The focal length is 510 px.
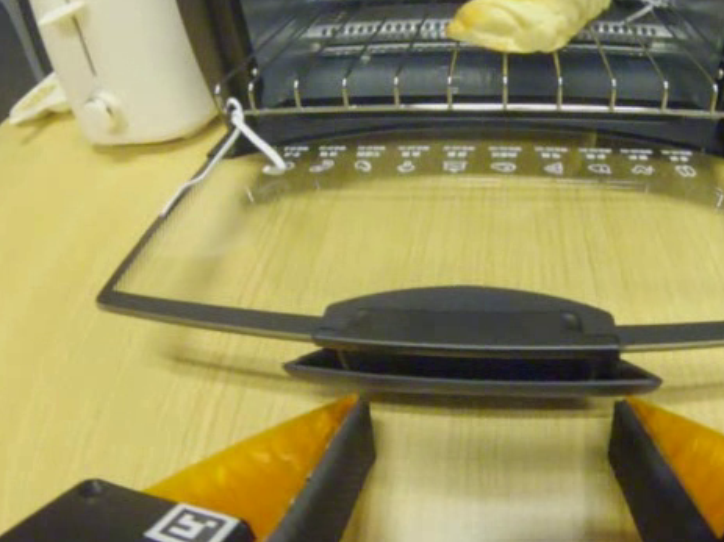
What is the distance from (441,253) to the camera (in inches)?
8.22

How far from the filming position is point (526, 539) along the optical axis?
0.128 meters

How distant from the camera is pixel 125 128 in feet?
0.972

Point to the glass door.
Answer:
(487, 241)

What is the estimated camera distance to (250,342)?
201 millimetres

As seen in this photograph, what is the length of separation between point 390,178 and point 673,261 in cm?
13.9

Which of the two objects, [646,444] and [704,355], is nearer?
[646,444]

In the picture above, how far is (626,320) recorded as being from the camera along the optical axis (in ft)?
0.549

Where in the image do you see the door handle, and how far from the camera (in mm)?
(466, 322), 131 mm

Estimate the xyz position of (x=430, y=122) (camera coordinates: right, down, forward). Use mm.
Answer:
(31, -81, 234)

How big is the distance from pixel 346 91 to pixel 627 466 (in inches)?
8.80

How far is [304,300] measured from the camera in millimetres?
209

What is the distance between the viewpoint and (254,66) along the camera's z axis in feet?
0.798

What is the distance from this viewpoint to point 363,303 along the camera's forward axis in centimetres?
14.3

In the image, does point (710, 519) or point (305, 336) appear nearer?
point (710, 519)

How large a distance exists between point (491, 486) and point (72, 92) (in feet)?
1.113

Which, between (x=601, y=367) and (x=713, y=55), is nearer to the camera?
(x=601, y=367)

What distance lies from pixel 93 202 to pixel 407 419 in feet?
0.829

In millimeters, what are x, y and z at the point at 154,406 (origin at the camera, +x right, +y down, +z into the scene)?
(-87, 63, 190)
